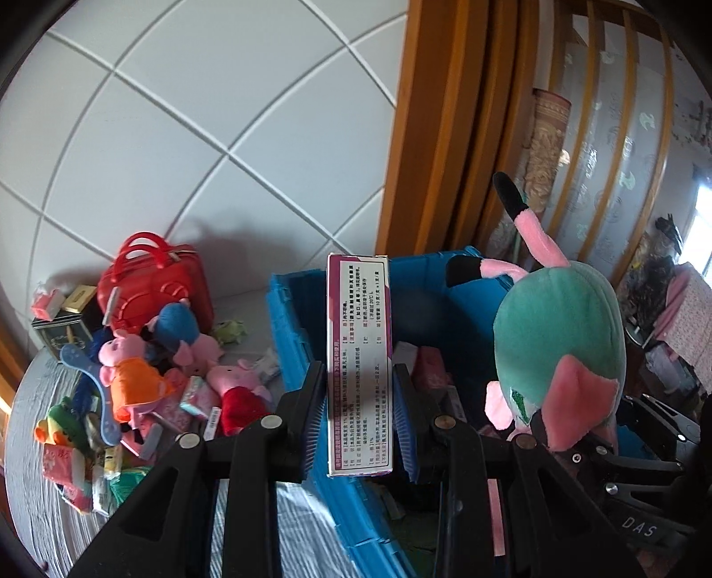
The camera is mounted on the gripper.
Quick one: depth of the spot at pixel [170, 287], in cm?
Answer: ~53.1 cm.
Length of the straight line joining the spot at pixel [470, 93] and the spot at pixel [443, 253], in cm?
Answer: ~49.1 cm.
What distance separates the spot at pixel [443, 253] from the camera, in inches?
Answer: ~21.2 in.
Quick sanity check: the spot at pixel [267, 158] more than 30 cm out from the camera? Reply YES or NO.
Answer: YES.
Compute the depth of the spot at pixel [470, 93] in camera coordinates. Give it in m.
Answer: ~0.543 m.
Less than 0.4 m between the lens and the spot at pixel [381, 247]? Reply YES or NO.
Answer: NO.
